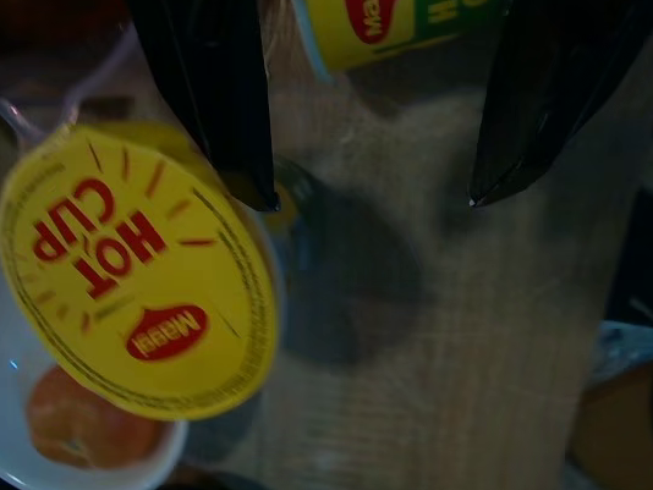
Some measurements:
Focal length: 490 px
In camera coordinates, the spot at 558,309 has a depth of 225 millimetres.
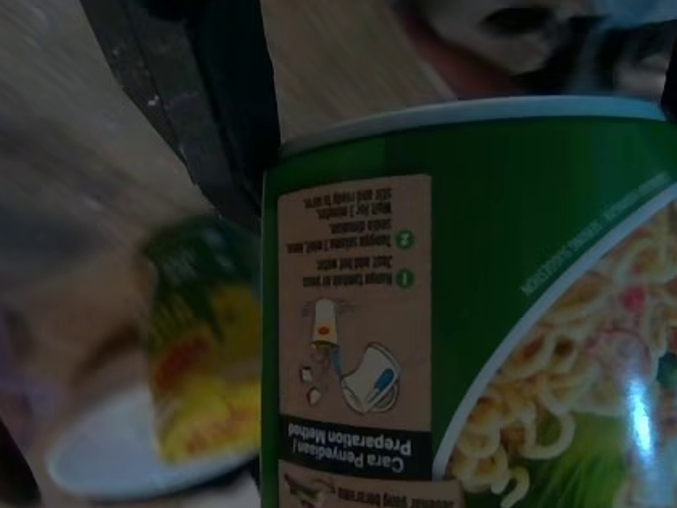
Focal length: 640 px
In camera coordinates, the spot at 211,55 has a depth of 74 millimetres.
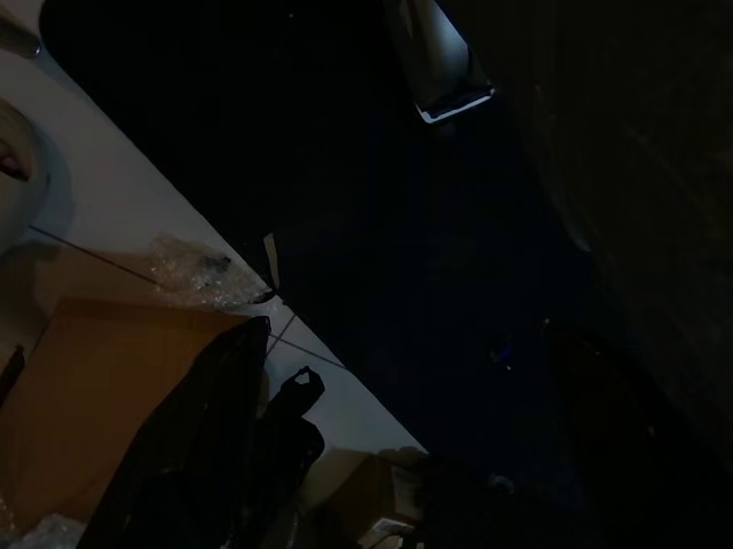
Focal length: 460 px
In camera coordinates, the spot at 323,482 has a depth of 973 millimetres.
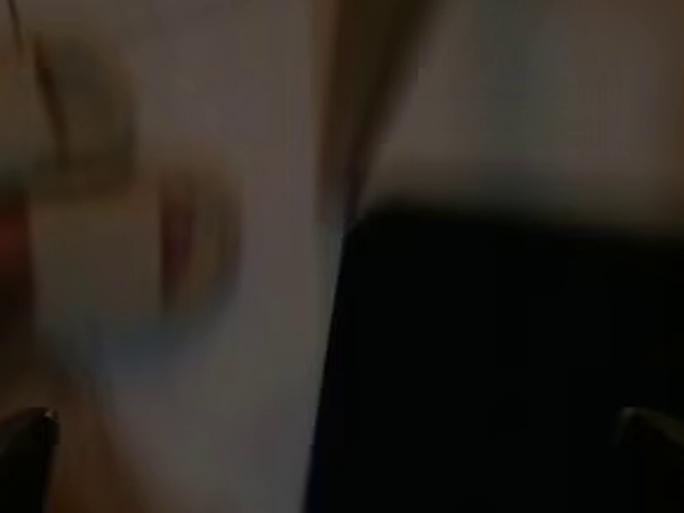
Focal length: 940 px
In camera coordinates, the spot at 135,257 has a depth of 642 millimetres.
